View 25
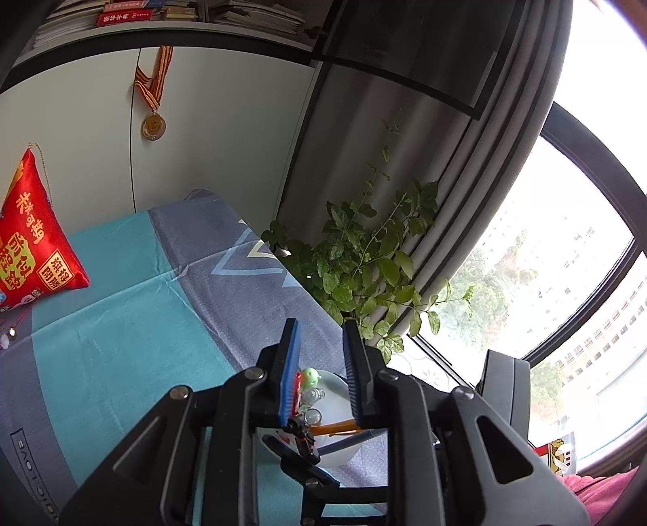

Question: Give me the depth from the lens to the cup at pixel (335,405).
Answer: 18.0 centimetres

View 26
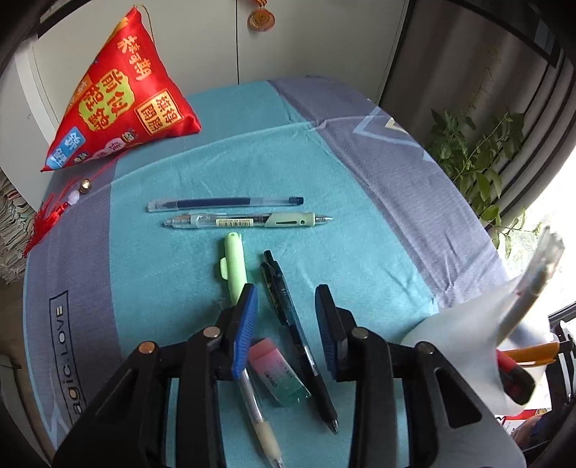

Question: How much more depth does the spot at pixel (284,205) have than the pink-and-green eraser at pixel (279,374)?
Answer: 7.3 centimetres

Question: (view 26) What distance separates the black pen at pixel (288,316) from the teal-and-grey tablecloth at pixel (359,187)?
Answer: 14.2 centimetres

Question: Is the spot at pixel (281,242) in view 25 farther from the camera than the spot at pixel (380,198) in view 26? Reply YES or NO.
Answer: YES

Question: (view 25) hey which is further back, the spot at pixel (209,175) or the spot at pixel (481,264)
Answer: the spot at pixel (481,264)

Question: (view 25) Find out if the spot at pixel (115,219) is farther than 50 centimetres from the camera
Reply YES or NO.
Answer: NO

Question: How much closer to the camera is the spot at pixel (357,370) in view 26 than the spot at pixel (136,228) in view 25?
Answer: 26.1 centimetres

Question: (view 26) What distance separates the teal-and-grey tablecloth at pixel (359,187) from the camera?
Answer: 20.8 centimetres

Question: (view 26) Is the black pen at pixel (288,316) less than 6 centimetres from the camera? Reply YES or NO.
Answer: NO

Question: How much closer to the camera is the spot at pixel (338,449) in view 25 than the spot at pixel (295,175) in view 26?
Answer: 6.1 centimetres

